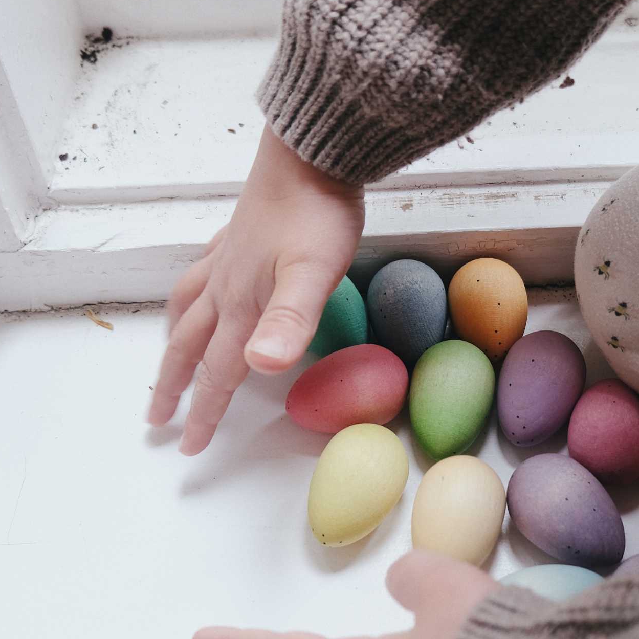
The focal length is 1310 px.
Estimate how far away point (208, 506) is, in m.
0.515
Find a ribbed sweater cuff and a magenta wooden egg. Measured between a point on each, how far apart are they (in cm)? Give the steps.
Ribbed sweater cuff: at (329, 118), depth ≈ 47.3 cm
Magenta wooden egg: at (349, 389), depth ≈ 52.0 cm
Difference across the image ≈ 10.3 cm
Depth difference = 52.0 - 47.3 = 4.7 cm
Distance = √(difference across the image² + depth difference²) = √(10.3² + 4.7²) = 11.3 cm
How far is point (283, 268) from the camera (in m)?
0.487
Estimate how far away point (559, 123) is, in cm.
62.3
